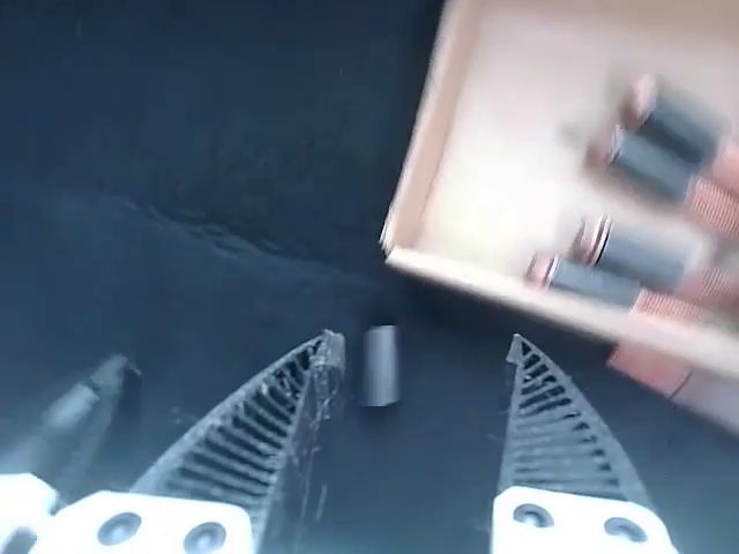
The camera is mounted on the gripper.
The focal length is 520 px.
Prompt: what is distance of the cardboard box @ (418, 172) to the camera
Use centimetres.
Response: Roughly 24 centimetres

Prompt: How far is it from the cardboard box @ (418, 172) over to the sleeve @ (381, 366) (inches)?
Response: Roughly 4 inches

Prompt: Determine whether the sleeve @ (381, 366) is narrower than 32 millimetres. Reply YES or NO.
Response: YES

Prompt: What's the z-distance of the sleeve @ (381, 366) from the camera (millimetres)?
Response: Roughly 248 millimetres

